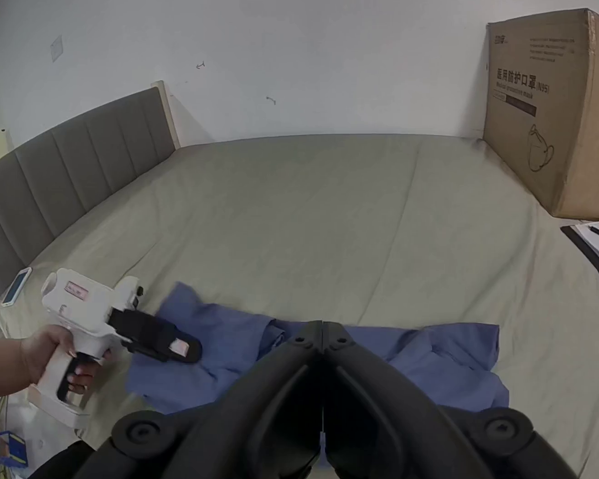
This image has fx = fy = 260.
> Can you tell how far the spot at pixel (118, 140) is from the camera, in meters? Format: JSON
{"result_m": 0.885}
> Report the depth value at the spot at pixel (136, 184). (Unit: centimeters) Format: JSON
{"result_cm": 91.1}
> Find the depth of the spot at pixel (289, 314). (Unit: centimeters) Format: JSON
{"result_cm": 35.7}
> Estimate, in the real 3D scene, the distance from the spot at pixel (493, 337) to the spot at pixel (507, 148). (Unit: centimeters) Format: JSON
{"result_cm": 75.1}
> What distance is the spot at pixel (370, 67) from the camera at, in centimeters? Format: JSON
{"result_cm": 82.9}
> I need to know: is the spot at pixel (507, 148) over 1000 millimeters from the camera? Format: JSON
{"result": false}
